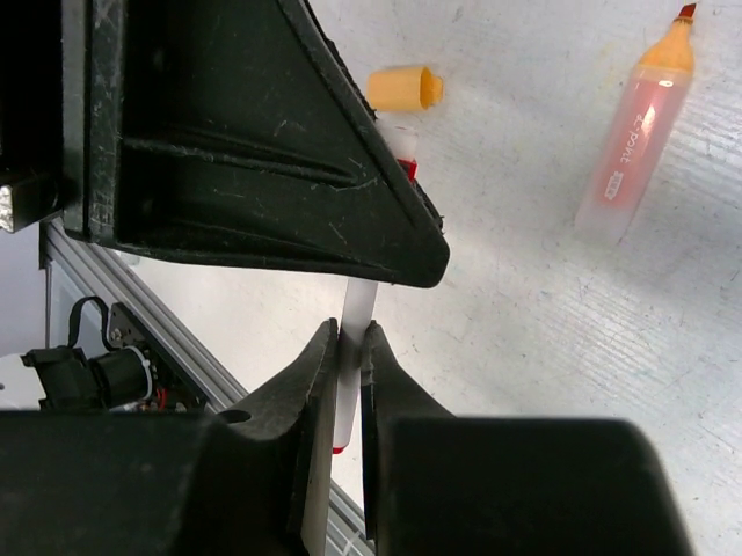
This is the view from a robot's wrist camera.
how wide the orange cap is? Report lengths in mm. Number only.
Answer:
25
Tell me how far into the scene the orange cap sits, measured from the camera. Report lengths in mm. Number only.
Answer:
259
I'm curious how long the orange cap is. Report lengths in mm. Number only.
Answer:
45
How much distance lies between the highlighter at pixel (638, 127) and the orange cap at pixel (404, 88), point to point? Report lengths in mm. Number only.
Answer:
124
